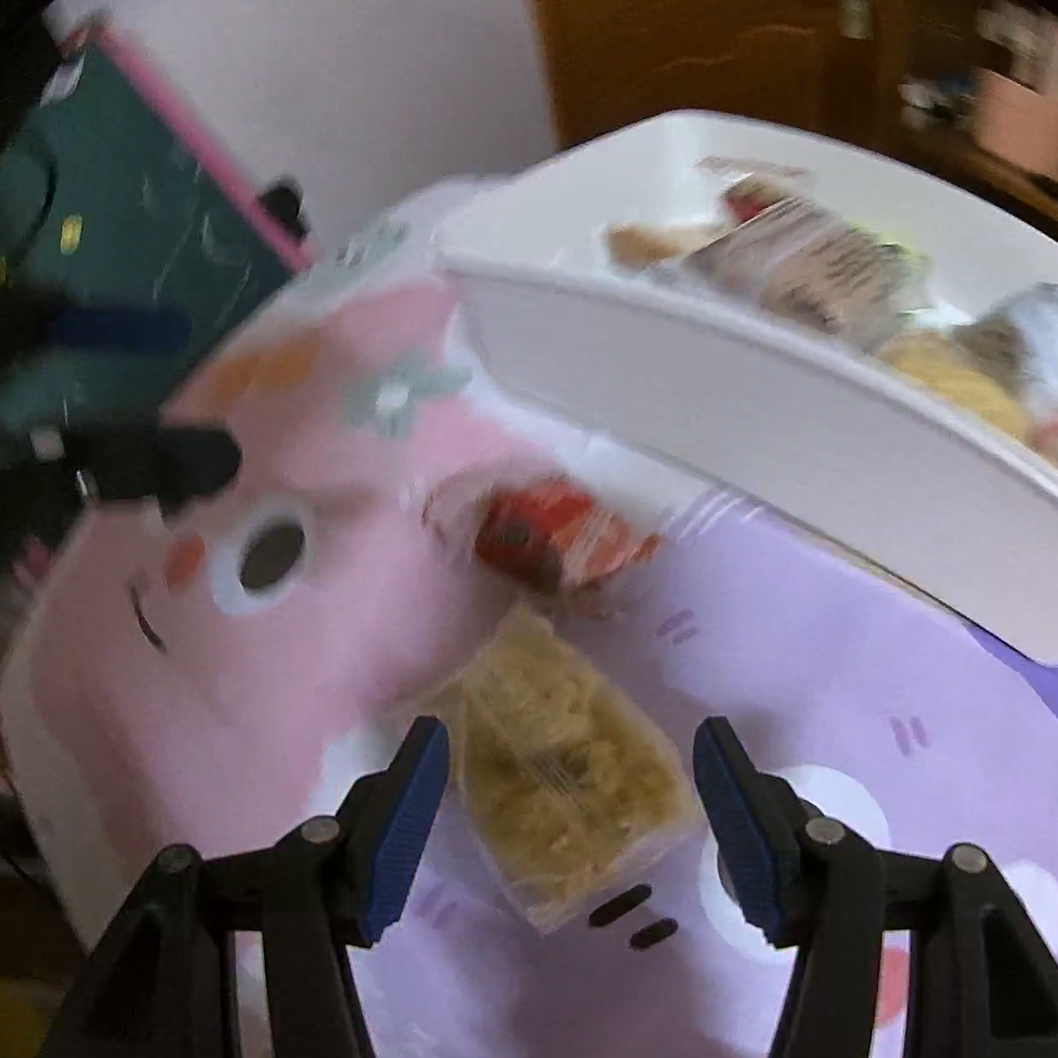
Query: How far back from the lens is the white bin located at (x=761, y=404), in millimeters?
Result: 145 millimeters
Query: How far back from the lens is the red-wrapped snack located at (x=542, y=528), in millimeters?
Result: 164 millimeters
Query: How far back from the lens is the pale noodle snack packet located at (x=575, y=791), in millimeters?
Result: 134 millimeters
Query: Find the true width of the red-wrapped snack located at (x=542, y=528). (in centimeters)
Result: 4.1 centimeters
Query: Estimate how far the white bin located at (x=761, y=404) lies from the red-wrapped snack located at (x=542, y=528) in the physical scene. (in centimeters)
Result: 7.9 centimeters
